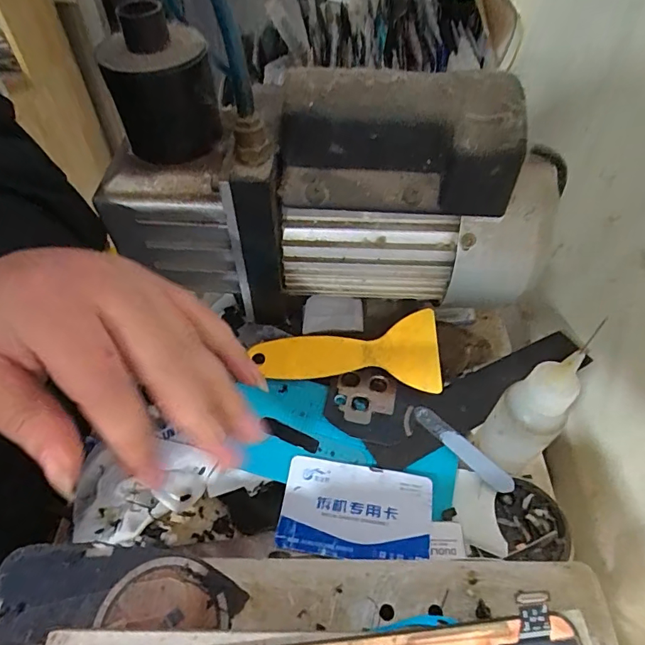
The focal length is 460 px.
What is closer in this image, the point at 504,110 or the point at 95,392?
the point at 95,392

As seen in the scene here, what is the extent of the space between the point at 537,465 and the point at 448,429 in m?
0.066

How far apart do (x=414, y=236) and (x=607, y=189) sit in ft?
0.630

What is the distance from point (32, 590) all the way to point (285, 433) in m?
0.152

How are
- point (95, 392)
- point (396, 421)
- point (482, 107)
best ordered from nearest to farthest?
point (95, 392), point (482, 107), point (396, 421)

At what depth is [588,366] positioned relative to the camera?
14.15 inches

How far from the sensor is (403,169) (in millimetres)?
263

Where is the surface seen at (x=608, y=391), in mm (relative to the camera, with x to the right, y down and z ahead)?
(215, 52, 347)

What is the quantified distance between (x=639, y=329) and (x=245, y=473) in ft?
0.911

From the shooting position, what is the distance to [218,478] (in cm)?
28.2

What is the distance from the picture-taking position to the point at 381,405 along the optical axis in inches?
12.14

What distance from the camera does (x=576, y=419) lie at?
379mm

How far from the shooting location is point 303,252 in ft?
0.938

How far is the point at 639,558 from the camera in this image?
0.293 meters

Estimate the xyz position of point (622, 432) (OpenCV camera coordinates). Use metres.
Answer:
(0.215, 0.079, 0.331)

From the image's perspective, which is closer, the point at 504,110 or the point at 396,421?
the point at 504,110

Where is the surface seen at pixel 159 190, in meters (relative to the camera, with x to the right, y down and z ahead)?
(-0.092, -0.075, 0.264)

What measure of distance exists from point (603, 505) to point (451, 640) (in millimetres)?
268

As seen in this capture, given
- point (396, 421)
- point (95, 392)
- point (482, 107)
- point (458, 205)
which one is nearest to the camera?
point (95, 392)

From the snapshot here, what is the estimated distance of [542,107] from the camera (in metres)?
0.488

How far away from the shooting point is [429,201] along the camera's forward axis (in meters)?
0.268

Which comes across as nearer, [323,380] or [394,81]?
[394,81]

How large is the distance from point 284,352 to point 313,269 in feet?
0.212
